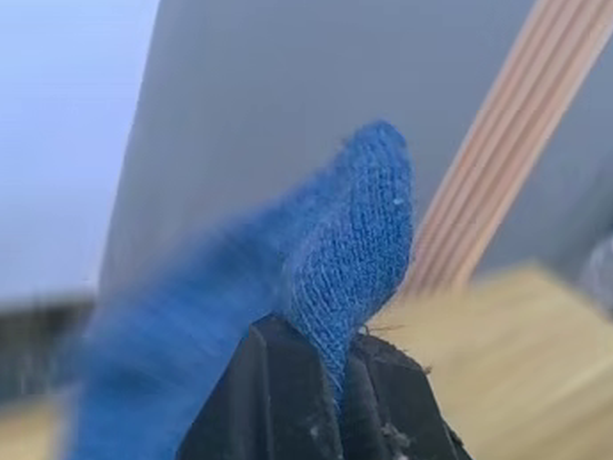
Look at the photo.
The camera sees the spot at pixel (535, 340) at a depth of 46 cm.
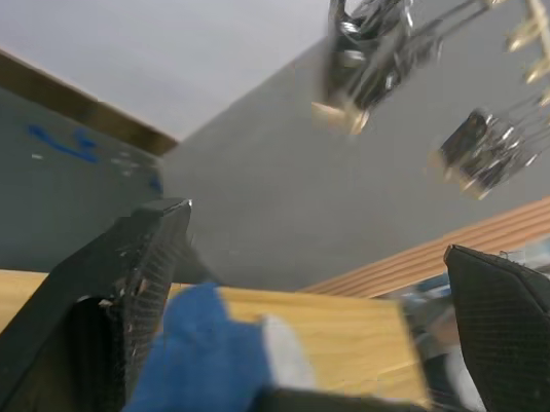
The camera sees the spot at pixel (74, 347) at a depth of 6 cm.
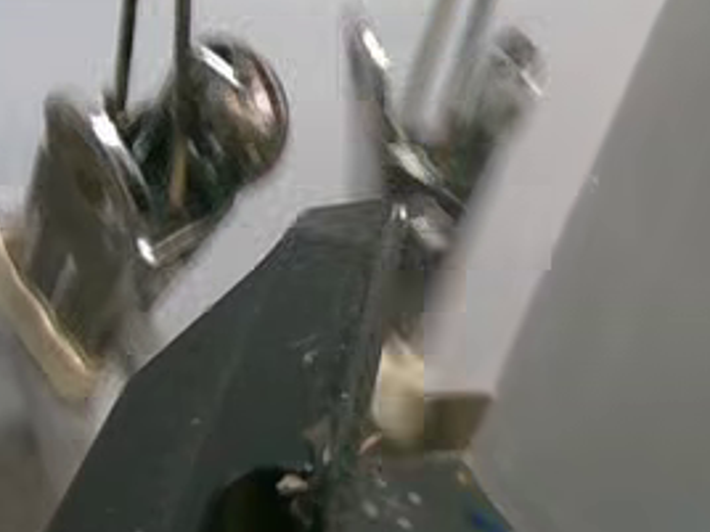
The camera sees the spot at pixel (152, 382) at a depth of 8 cm.
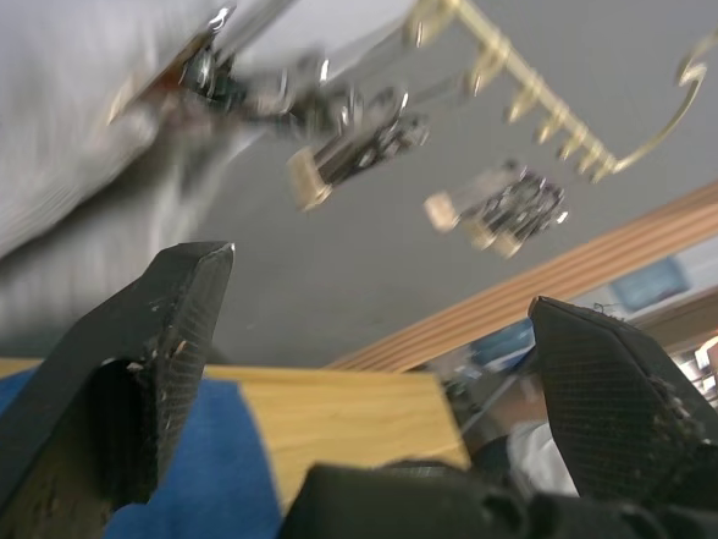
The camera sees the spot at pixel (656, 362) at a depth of 8 cm.
